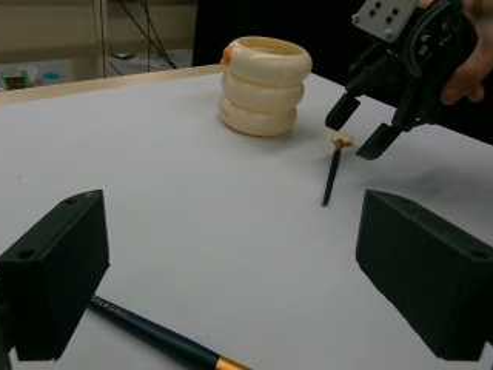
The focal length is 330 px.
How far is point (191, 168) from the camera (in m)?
0.344
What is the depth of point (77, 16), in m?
1.501
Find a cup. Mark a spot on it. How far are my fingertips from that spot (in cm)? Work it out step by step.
Where the fingertips would meet: at (236, 204), depth ≈ 11.2 cm
Cup: at (262, 85), depth ≈ 37.0 cm
Ahead = object depth - fingertip depth = 37.0 - 11.2 = 25.8 cm
Right of the fingertips ≈ 5.4 cm
Down from the fingertips ≈ -11.6 cm
Distance = sqrt(ahead^2 + right^2 + down^2) = sqrt(25.8^2 + 5.4^2 + (-11.6)^2) = 28.8 cm
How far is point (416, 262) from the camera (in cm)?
7.6
